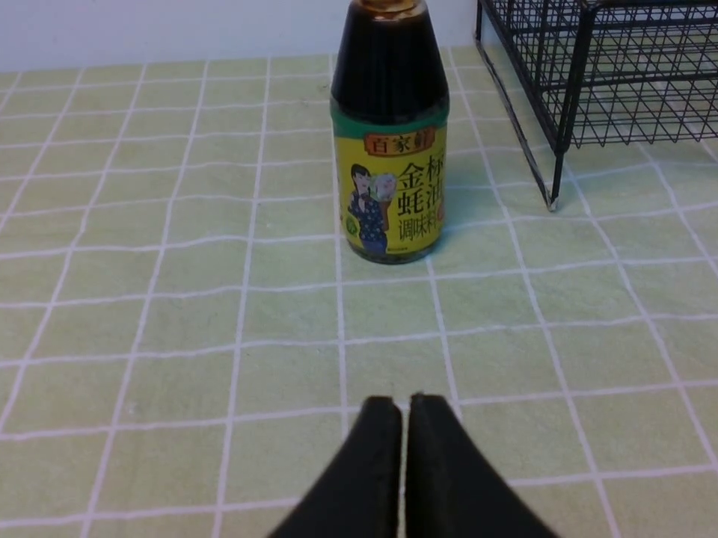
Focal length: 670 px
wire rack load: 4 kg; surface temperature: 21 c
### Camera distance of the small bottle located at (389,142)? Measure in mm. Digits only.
310

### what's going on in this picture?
a dark sauce bottle with a yellow and green label stands on a tiled surface near a black wire rack, with dark gripper fingers at the bottom edge.

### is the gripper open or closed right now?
it looks closed, with the two dark fingers nearly touching.

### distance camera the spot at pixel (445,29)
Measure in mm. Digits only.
558

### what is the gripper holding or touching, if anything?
nothing that i can see

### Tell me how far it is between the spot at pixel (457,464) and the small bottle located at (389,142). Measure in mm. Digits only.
237

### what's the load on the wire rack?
the wire rack load is 4 kg.

